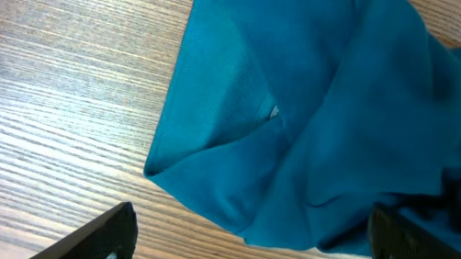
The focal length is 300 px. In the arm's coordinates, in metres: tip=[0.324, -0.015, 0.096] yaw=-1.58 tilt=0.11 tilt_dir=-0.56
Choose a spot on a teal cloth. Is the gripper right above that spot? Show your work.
Teal cloth: pixel (331, 117)
Where the gripper would land: (244, 105)
Error right in the image ≈ 0.056 m
Error up in the image ≈ -0.005 m
Image right, in the arm's axes = (cos(yaw), sin(yaw)) = (cos(-1.58), sin(-1.58)) = (-0.009, -1.000)
Image up, in the arm's axes = (-sin(yaw), cos(yaw)) = (1.000, -0.009)
Move = error right * image right + error up * image up = 0.056 * (-0.009, -1.000) + (-0.005) * (1.000, -0.009) = (-0.006, -0.056) m
Goal = tip + move = (0.324, -0.015) + (-0.006, -0.056) = (0.318, -0.071) m
Length of the move = sqrt((-0.006)^2 + (-0.056)^2) = 0.056 m
Lined up (within 0.02 m)? 0.056 >= 0.02, so no
